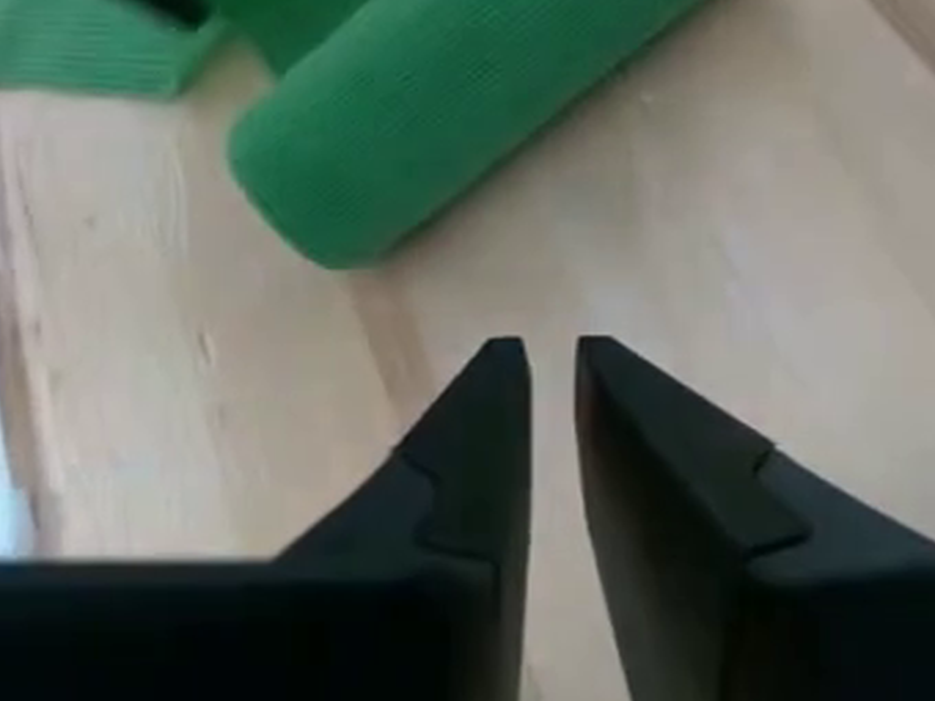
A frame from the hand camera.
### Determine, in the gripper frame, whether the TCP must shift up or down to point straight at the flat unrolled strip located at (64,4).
Shift up.

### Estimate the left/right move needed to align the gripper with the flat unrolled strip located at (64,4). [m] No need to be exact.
0.13 metres left.

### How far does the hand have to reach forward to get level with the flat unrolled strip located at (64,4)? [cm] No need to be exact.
The flat unrolled strip located at (64,4): 19 centimetres.

